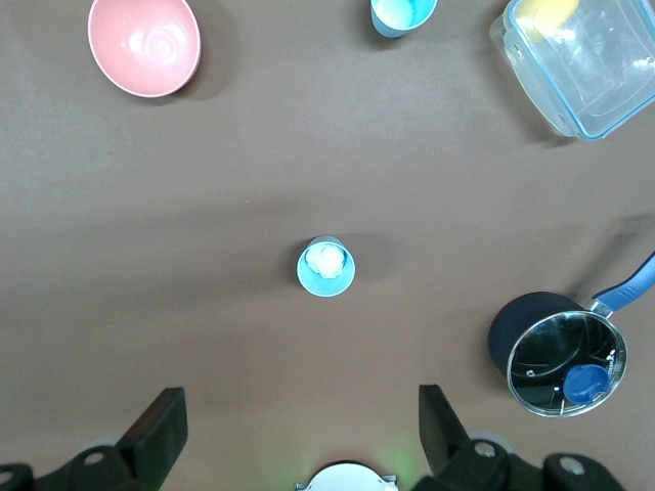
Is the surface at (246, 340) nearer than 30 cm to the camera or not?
no

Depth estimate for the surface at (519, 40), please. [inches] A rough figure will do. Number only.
19

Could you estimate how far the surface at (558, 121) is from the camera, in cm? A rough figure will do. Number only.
52

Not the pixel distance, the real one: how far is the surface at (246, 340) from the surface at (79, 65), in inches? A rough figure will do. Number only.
18

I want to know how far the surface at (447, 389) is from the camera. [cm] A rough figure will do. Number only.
67

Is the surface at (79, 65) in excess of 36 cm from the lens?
yes

